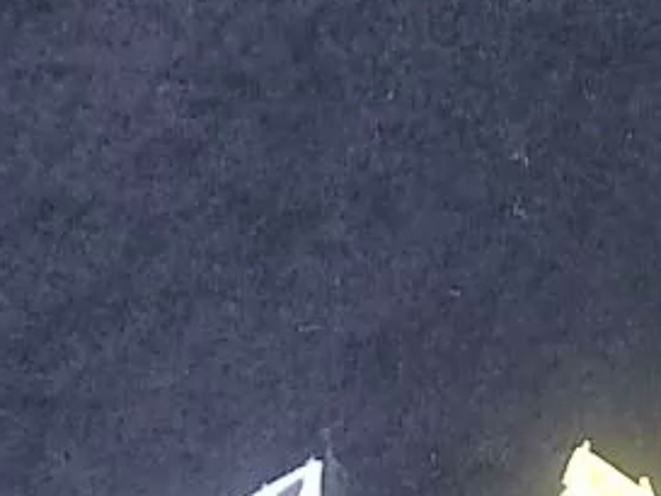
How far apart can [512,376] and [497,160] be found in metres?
0.04

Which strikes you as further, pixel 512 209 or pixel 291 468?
pixel 512 209

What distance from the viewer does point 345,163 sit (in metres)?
0.18

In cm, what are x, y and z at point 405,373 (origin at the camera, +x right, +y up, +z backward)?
(1.1, -1.9, -16.5)

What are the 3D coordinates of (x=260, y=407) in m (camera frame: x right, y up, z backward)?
(-0.010, -0.023, -0.159)

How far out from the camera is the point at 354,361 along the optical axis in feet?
0.54

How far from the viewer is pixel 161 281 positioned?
0.16 meters

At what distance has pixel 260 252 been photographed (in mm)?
168

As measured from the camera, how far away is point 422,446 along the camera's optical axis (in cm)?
16.1

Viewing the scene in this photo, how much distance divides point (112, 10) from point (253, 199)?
37mm

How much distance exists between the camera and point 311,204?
17.3cm

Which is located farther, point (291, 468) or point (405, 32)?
point (405, 32)

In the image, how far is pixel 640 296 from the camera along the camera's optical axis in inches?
6.95

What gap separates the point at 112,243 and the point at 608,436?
8.0cm

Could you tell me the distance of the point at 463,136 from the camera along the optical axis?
7.16 inches

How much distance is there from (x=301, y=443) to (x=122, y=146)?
0.172ft

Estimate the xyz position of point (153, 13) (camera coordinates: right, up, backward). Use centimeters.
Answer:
(-2.7, 3.6, -18.1)

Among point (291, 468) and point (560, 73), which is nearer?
point (291, 468)

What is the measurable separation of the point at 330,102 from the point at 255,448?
58 mm

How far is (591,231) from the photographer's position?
17.9cm
